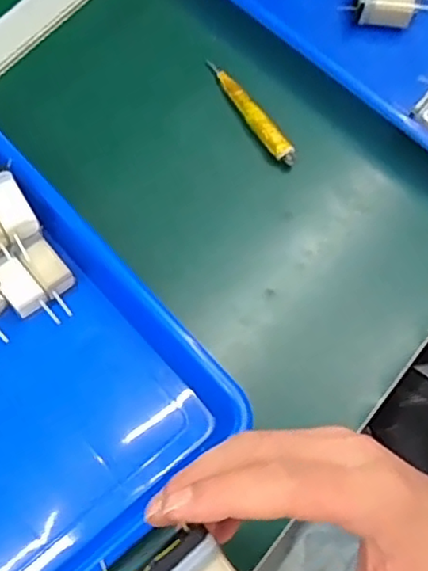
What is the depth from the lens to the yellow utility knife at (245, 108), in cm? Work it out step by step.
Edges: (209, 62), (292, 165)
True span across the view ≈ 10.7 cm
Span in pixels = √((292 - 209)² + (165 - 62)²) = 132 px
Focal length ≈ 630 px
Distance = focal length × true span / span in pixels = 630 × 10.7 / 132 = 51.1 cm
